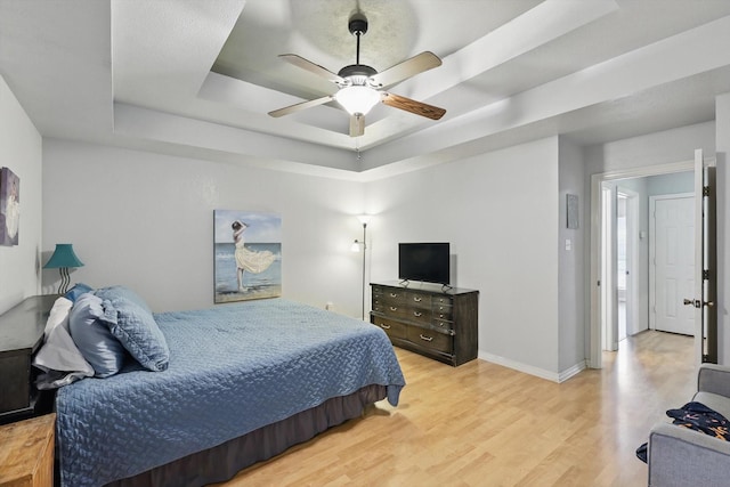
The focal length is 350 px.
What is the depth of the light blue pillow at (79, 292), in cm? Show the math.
Edges: (66, 298), (87, 285)
True size ~ 18.6 cm
Size in pixels = sqrt((87 - 66)**2 + (298 - 285)**2) = 25 px
Depth = focal length * true size / size in pixels = 350 * 18.6 / 25 = 260.4 cm
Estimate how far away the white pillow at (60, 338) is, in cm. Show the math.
Edges: (63, 297), (63, 371)
True size ~ 36.8 cm
Size in pixels = 371 - 297 = 74 px
Depth = focal length * true size / size in pixels = 350 * 36.8 / 74 = 174.1 cm
